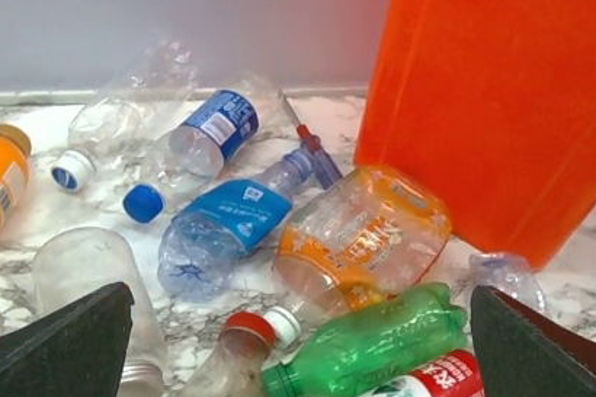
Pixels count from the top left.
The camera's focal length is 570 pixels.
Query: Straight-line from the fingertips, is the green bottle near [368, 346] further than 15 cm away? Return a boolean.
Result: true
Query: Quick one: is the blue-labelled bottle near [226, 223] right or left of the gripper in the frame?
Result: left
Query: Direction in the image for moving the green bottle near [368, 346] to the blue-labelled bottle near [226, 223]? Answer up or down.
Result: up
